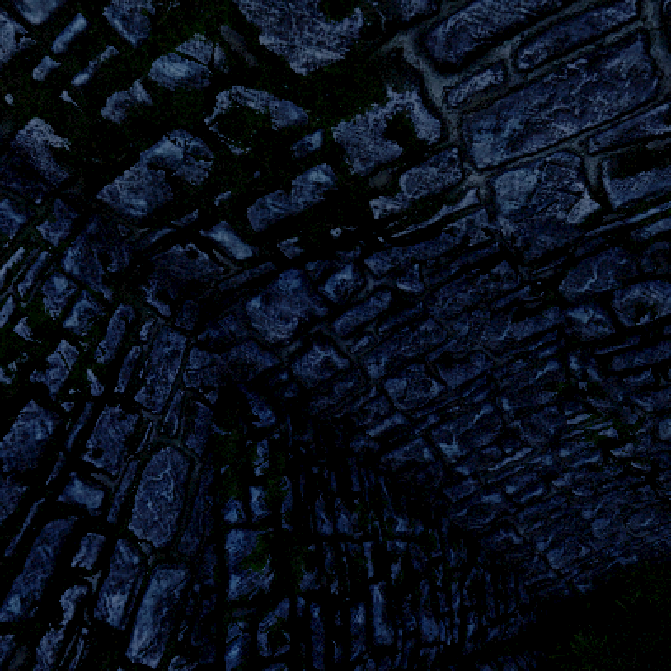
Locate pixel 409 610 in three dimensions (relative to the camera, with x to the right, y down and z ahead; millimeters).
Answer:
(893, 3259, 6029)

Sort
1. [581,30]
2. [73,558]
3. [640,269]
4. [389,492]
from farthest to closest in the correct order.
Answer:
1. [389,492]
2. [640,269]
3. [73,558]
4. [581,30]

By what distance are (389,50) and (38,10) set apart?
2.38 meters

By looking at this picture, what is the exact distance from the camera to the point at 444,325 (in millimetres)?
5329

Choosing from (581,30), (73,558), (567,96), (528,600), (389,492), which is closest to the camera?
(581,30)

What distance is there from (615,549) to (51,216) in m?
8.13

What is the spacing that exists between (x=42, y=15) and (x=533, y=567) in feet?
27.0

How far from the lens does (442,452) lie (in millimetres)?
6344

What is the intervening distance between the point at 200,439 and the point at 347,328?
187cm

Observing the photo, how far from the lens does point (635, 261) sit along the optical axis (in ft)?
14.8

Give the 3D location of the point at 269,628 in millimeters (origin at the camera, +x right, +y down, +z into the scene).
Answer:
(-595, 2746, 4885)

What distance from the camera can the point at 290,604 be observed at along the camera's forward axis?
5041mm

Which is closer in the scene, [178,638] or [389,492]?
[178,638]

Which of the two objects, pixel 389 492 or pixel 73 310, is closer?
pixel 73 310

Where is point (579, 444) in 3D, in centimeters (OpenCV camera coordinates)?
(295, 132, 604)

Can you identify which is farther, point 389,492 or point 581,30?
point 389,492

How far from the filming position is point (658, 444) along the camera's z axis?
227 inches

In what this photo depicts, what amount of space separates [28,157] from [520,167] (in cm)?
414

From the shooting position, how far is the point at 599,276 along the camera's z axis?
4612mm

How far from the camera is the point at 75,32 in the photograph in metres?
3.93

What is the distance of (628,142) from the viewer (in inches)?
147

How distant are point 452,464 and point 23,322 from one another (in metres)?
4.72

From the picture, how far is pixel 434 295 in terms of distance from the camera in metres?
5.12
